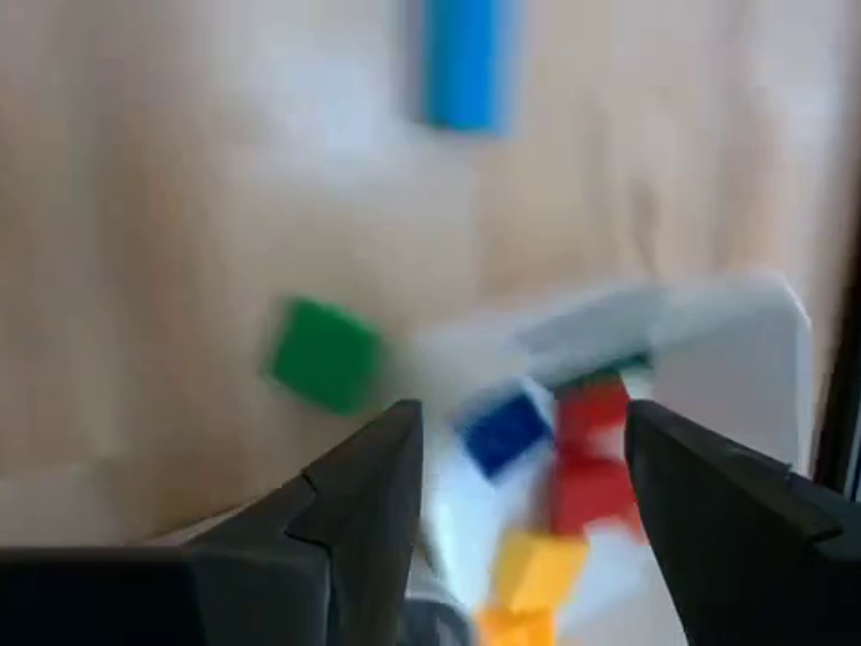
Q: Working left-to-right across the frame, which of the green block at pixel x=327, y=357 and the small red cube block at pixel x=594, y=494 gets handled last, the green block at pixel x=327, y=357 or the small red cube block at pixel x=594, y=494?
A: The small red cube block
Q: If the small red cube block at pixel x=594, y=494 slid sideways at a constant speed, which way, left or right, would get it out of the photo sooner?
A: Right
